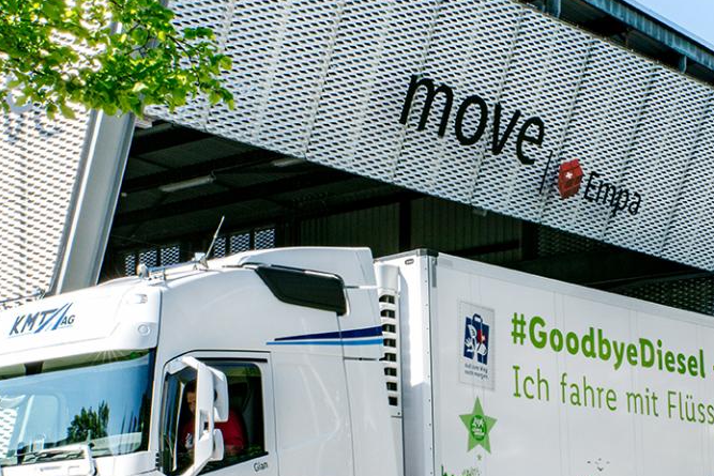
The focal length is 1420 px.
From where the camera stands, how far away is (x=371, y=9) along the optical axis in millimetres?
17207

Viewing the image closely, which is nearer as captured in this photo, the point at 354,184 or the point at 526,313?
the point at 526,313

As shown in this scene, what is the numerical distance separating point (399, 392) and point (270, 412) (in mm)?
1415

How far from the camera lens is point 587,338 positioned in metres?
13.2

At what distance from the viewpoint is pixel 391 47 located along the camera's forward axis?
694 inches

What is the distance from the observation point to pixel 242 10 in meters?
15.9

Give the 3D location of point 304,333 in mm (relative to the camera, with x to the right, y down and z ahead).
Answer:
(-402, 739, 11072)

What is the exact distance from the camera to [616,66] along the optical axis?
20608 mm

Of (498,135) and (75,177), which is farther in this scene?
(498,135)

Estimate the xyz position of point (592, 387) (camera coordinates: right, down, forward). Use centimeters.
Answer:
(221, 140, 1318)

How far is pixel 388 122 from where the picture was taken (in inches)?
709

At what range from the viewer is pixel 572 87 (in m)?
20.2

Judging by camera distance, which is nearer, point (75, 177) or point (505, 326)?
point (505, 326)

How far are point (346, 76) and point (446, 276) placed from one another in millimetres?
5844

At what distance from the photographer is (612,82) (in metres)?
20.7

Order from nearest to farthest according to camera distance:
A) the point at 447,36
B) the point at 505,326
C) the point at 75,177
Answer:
the point at 505,326 < the point at 75,177 < the point at 447,36

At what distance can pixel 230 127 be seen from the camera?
16.2 m

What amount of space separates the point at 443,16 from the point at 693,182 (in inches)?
258

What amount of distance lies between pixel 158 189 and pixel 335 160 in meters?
6.34

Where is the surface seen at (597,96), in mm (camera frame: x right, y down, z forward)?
(3505, -2065, 20623)

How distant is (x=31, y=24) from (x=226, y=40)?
9083 mm

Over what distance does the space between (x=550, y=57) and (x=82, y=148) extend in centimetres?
730

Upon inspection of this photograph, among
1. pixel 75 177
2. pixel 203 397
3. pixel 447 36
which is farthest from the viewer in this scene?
pixel 447 36
